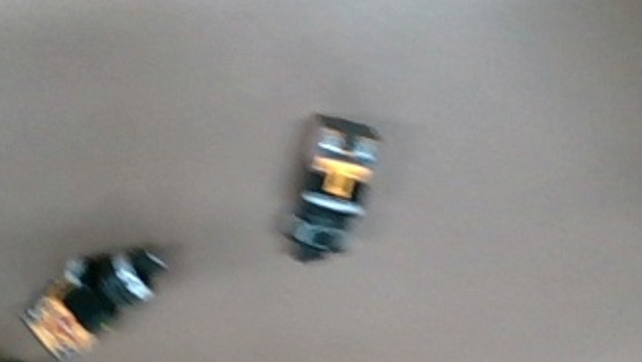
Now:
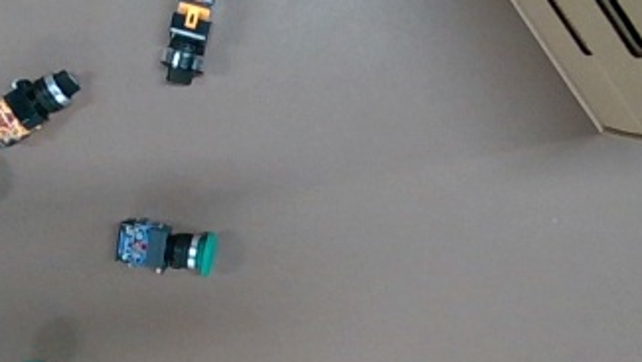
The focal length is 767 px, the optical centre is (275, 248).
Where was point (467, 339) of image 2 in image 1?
out of view
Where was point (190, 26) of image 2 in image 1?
[332, 191]
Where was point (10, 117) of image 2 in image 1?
[68, 321]
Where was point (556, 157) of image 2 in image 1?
out of view
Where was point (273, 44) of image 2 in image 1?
[442, 192]
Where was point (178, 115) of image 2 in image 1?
[305, 293]
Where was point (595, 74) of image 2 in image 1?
out of view
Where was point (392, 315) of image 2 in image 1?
out of view
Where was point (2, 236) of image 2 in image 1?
out of view
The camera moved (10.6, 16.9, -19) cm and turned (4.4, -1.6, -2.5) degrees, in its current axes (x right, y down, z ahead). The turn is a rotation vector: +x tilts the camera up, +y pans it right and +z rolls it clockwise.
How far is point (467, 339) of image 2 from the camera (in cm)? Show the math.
Same point in image 1: out of view, so can't triangulate
Depth ≈ 67.2 cm
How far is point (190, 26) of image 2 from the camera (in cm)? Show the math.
Same point in image 1: (332, 191)
Lens distortion: small
Without the rotation = (332, 191) rotated by (-4.4, 1.6, 2.5) degrees = (355, 253)
Shift in y = 253 - 26 = 227 px
Pixels from centre = 253 - 248 = 5 px
Depth = (focal length · move down - pixels from centre · move ahead) / shift = (767 · 16.9 - 5 · (-19)) / 227 = (12962.3 - (-95)) / 227 = 13057.3 / 227 = 57.5 cm
